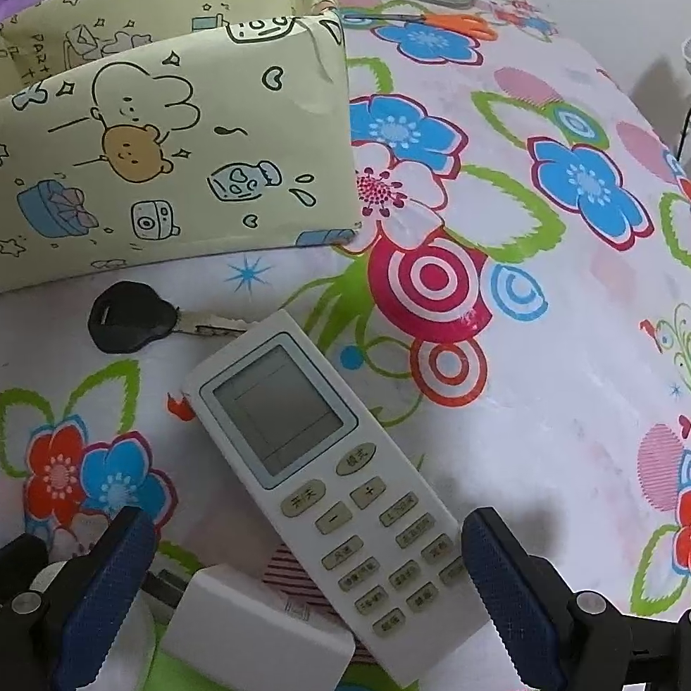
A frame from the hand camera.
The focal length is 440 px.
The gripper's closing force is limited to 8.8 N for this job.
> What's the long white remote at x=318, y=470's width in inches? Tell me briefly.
1.7 in
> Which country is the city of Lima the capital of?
Lima is the capital of Peru.
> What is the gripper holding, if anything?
Nothing, its jaws are open
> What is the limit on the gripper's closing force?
8.8 N
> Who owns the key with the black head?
Can't tell from the photo
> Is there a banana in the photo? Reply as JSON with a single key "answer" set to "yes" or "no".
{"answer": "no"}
